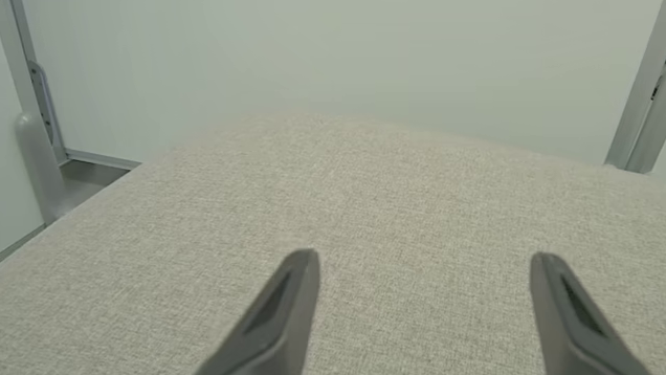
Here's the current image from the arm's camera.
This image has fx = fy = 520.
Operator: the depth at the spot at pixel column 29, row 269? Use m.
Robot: ~0.317 m
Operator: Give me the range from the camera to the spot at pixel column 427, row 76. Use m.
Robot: ~0.774 m
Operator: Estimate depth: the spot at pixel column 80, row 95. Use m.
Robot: ~0.979 m
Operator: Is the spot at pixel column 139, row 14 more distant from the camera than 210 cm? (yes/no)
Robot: No
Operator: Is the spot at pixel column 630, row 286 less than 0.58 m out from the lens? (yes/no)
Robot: Yes
